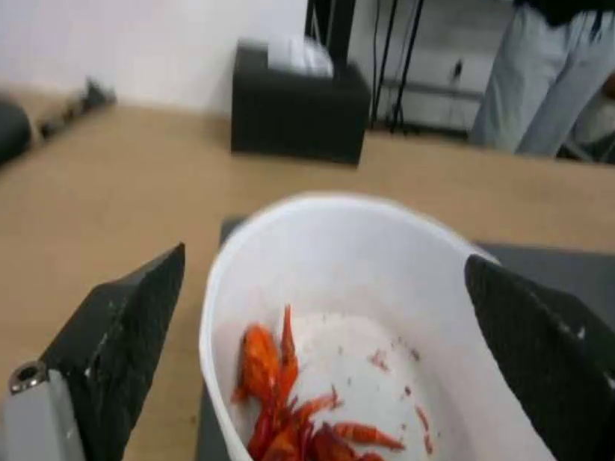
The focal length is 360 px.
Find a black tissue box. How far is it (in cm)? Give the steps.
Position in the image: (287, 113)
Edges: (233, 96), (368, 111)
Size in the image = √((368 - 233)² + (111 - 96)²) = 136 px
Physical size ≈ 19.6 cm
Distance = focal length × physical size / size in the image = 360 × 19.6 / 136 = 51.9 cm
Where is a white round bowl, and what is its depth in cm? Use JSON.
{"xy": [367, 270], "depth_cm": 33.6}
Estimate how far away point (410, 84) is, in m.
2.655
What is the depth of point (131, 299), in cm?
9.4
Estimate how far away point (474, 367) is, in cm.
28.9
